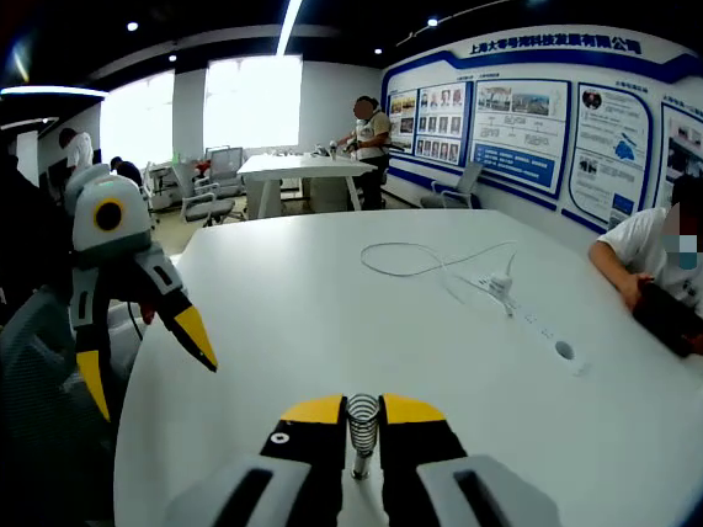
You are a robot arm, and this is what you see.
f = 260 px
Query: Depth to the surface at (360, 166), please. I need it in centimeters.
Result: 214.4 cm
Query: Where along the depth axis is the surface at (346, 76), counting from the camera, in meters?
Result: 3.831 m
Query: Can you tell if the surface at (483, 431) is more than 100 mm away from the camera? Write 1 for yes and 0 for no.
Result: 1
